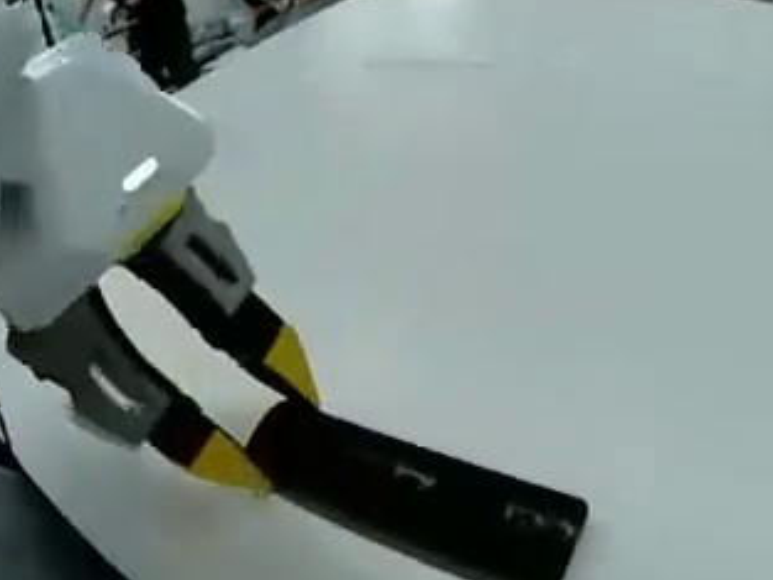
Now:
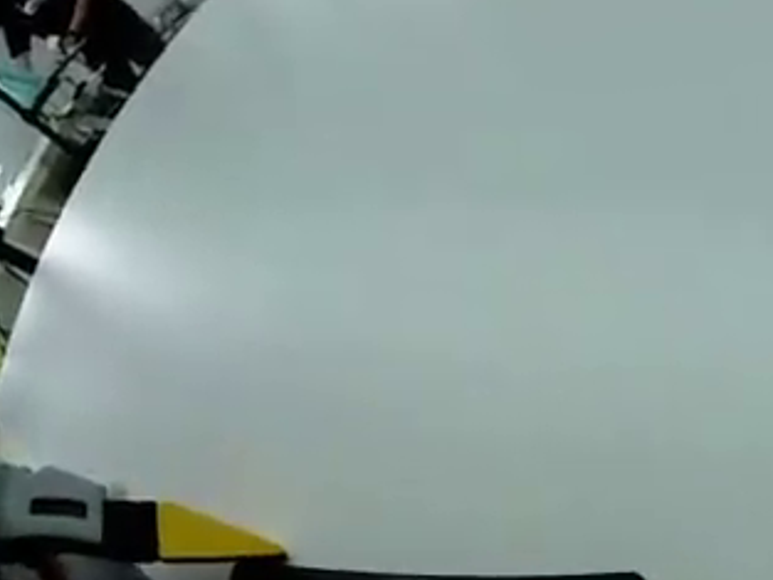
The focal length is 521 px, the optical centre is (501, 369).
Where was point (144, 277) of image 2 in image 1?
hidden
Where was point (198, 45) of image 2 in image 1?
[230, 90]
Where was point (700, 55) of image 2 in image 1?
[648, 257]
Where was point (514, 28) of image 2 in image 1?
[512, 191]
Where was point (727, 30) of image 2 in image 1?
[676, 241]
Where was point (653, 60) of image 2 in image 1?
[611, 252]
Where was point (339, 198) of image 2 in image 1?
[333, 286]
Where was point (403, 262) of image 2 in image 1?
[378, 356]
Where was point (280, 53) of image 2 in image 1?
[305, 130]
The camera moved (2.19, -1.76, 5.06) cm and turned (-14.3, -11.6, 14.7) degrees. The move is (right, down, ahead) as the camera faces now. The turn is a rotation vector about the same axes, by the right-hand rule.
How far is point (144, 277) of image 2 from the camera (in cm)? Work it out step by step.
Match in image 1: hidden, so can't triangulate
Depth ≈ 31.8 cm
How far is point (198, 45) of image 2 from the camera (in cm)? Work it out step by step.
Match in image 1: (230, 90)
Lens distortion: too large to triangulate
Depth ≈ 52.8 cm
